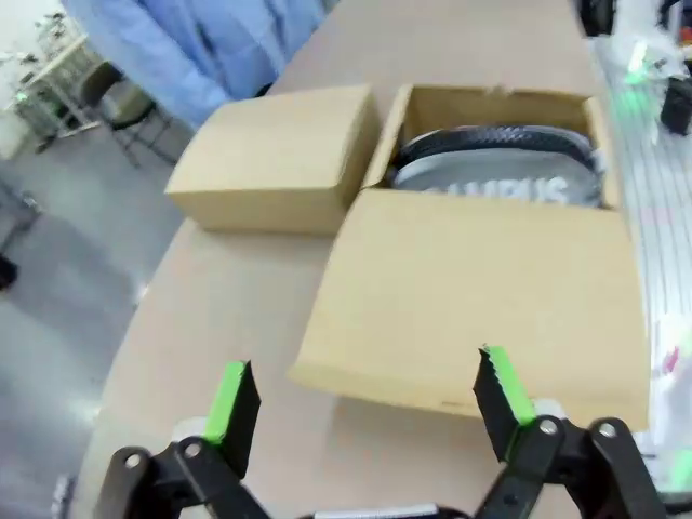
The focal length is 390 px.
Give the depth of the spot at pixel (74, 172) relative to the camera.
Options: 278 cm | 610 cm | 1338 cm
278 cm
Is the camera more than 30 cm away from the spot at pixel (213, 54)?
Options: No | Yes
Yes
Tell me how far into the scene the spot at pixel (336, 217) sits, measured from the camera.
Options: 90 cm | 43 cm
43 cm
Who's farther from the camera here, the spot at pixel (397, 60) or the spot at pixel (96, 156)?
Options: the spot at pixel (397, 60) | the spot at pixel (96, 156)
the spot at pixel (96, 156)
